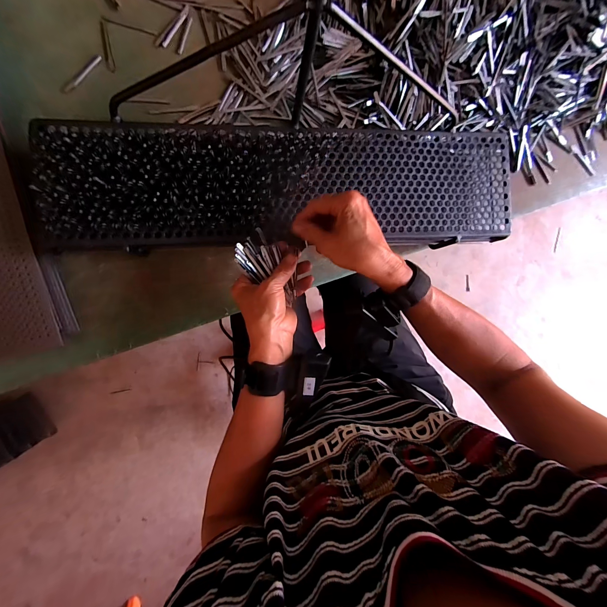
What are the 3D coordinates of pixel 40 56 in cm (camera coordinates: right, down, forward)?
(-35.2, -33.0, 37.9)

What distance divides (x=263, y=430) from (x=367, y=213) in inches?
10.11

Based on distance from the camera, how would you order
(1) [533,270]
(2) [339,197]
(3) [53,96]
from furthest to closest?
(1) [533,270] → (3) [53,96] → (2) [339,197]

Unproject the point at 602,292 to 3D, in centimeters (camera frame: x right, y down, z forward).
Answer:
(142.3, -5.3, 135.0)

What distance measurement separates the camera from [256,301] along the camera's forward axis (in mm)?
309

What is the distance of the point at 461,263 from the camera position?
108.1cm

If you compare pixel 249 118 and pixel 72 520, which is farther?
pixel 72 520

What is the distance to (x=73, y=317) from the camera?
15.21 inches

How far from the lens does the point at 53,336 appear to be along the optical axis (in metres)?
0.36

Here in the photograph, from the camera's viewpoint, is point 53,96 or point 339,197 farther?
point 53,96

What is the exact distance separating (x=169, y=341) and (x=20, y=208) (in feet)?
2.12

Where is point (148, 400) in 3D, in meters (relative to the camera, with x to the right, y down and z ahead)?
(-0.525, 0.329, 0.959)

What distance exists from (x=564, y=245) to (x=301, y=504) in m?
1.43

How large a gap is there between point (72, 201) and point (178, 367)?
0.75m

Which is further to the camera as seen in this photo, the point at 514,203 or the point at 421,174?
the point at 514,203

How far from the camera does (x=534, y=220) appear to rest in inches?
43.94

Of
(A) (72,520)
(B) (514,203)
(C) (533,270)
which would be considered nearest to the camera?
(B) (514,203)

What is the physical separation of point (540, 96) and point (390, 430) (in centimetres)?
56.4

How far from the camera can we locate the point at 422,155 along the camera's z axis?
386 millimetres

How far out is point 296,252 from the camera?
343mm

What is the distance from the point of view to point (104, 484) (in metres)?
0.95

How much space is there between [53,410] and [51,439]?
0.10 metres

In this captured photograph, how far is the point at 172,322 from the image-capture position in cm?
40.9
